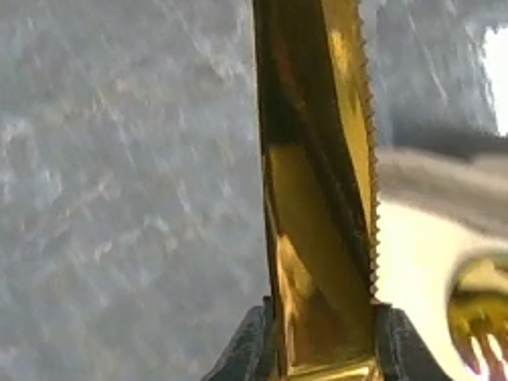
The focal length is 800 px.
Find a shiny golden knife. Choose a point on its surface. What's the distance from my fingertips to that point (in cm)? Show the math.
Where the fingertips would meet: at (330, 325), depth: about 14.9 cm
Shiny golden knife: at (310, 59), depth: about 11.0 cm
Ahead = object depth - fingertip depth = 11.0 - 14.9 = -3.9 cm
Right of the fingertips: about -0.2 cm
Down from the fingertips: about -4.2 cm
Total distance = sqrt(ahead^2 + right^2 + down^2) = sqrt((-3.9)^2 + (-0.2)^2 + (-4.2)^2) = 5.7 cm
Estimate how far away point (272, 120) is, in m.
0.114
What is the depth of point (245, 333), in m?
0.131
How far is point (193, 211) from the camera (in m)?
0.311
